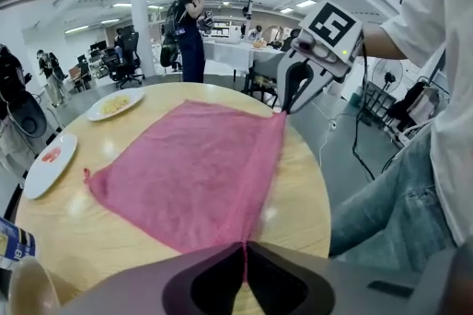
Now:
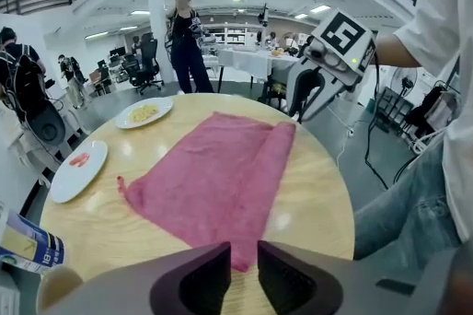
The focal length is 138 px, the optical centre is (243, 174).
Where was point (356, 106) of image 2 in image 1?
[339, 100]
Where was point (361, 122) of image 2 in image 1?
[343, 115]
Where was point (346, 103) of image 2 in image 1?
[329, 97]
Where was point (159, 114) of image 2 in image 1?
[129, 104]
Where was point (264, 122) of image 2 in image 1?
[236, 109]
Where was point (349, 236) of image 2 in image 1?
[325, 223]
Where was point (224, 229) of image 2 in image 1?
[186, 218]
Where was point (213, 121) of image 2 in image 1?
[183, 108]
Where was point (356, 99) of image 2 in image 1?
[339, 93]
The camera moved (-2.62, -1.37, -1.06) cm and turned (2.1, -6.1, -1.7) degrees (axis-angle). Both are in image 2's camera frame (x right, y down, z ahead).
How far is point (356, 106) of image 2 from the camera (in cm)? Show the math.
Match in image 1: (339, 100)
Lens distortion: too large to triangulate
Depth ≈ 270.8 cm
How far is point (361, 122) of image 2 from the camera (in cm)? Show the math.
Match in image 1: (343, 115)
Lens distortion: too large to triangulate
Depth ≈ 213.2 cm
